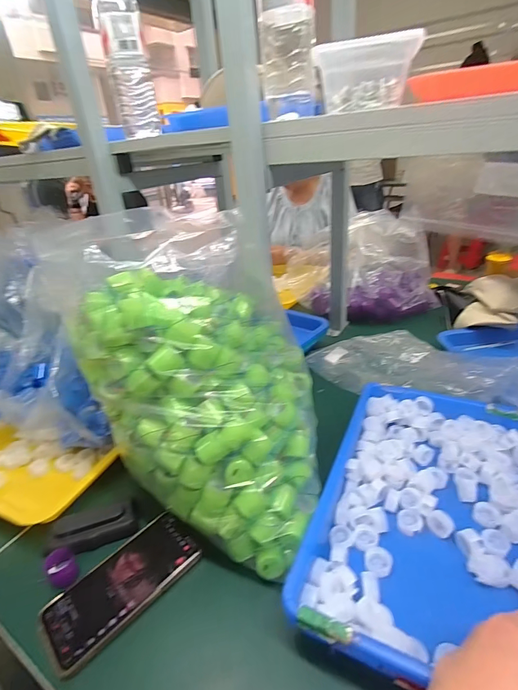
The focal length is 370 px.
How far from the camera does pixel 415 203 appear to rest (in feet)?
2.722

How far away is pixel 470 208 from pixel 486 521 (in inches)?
19.70

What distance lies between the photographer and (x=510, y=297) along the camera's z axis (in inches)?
29.46

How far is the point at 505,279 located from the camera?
756 mm

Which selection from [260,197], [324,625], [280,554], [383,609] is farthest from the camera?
[260,197]

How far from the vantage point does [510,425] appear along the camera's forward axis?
0.512m

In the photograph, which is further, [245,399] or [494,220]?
[494,220]

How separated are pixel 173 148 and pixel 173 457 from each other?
0.557 m

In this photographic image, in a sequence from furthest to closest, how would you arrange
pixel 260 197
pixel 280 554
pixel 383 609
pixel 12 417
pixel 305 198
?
pixel 305 198
pixel 12 417
pixel 260 197
pixel 280 554
pixel 383 609

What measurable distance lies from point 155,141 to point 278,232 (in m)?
0.879

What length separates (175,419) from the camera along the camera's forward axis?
39.1 cm

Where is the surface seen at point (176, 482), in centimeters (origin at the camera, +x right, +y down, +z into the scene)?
(-8.9, 14.8, 39.4)

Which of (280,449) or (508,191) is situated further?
(508,191)

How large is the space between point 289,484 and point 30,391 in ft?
1.388

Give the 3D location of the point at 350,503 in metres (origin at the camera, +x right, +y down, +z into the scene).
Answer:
(0.112, 0.194, 0.448)

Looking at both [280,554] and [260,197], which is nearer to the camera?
[280,554]

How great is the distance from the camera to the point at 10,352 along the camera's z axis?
65.7 centimetres

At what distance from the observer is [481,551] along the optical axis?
392mm

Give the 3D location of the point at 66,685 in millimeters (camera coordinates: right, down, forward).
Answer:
(-174, 309, 332)

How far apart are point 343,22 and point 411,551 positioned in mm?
796

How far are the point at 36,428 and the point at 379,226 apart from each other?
887mm

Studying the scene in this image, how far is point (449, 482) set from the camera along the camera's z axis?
1.578ft

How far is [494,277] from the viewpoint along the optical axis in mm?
778
